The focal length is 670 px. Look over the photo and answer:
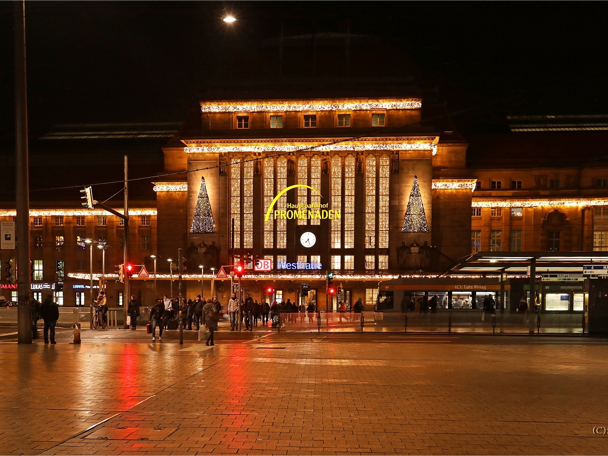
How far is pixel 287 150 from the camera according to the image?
71234 millimetres

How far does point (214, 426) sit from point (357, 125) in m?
64.0

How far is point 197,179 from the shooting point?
73.1 m

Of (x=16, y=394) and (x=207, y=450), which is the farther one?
(x=16, y=394)

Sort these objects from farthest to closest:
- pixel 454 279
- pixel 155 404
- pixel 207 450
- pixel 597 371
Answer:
pixel 454 279, pixel 597 371, pixel 155 404, pixel 207 450

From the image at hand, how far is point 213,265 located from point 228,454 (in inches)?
2491

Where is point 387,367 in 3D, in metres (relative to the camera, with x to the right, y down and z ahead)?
(2.11, 3.55, 17.23)

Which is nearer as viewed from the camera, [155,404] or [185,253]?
[155,404]

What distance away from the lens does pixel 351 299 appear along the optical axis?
70598 millimetres

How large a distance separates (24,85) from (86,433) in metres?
17.7

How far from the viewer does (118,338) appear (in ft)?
89.9

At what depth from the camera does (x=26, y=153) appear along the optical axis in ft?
77.9

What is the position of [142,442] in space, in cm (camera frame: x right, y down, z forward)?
(-207, 275, 855)

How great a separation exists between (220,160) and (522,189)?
35991 mm

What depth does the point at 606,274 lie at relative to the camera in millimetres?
31757

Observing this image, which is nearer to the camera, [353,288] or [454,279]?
[454,279]

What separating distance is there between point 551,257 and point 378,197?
1618 inches

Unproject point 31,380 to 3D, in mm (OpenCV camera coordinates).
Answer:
(-5653, 3158, 13791)

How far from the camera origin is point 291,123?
72311 mm

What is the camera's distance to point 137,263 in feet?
260

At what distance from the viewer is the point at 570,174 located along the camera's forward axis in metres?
80.5

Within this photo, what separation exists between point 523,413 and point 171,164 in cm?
7110

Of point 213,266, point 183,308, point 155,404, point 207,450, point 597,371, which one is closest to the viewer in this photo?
point 207,450
